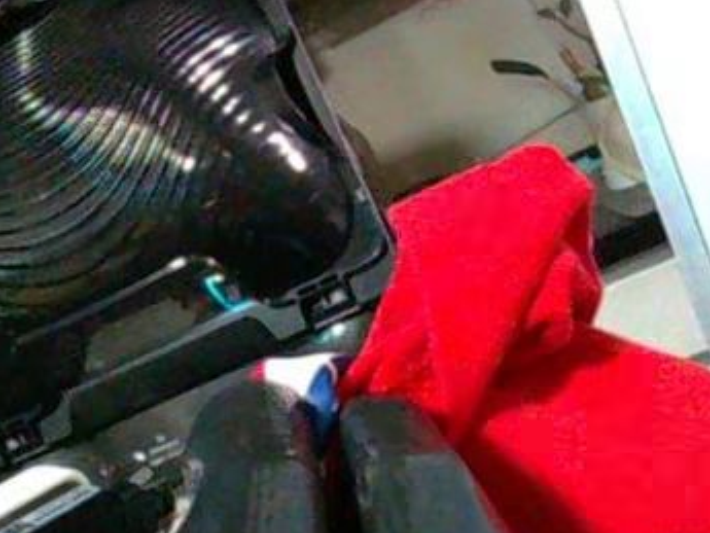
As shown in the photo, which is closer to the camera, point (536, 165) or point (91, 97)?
point (536, 165)

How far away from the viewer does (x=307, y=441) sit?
0.265 feet

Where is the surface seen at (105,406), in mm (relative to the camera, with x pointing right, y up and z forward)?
(-262, -147, 847)

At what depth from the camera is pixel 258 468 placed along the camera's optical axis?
7.2cm

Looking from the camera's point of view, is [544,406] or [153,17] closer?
[544,406]

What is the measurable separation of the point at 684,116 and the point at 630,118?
0.057 feet

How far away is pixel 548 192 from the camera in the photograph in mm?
107

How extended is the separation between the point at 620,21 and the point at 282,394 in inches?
9.38

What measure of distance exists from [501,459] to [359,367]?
2.1 centimetres

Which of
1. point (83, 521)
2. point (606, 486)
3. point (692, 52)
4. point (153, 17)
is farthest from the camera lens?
point (153, 17)

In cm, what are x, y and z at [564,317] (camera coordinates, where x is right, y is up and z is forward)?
(2.5, -0.6, 10.3)

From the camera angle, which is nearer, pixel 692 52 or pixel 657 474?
pixel 657 474

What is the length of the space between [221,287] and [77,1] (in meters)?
0.291

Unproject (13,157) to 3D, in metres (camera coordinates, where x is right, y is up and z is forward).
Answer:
(-0.323, 0.104, 0.768)

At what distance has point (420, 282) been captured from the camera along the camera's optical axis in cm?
10.3

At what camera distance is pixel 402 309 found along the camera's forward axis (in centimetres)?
10.5

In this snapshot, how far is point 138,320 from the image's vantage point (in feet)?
2.657

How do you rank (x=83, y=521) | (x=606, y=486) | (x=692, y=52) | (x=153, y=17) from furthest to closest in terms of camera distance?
(x=153, y=17) > (x=692, y=52) > (x=83, y=521) > (x=606, y=486)

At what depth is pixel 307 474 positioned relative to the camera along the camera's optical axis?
0.238 feet

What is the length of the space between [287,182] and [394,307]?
2.126 ft

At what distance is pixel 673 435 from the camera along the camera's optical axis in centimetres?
11.0

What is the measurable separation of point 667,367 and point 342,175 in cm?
64.3

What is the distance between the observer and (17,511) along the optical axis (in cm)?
16.9
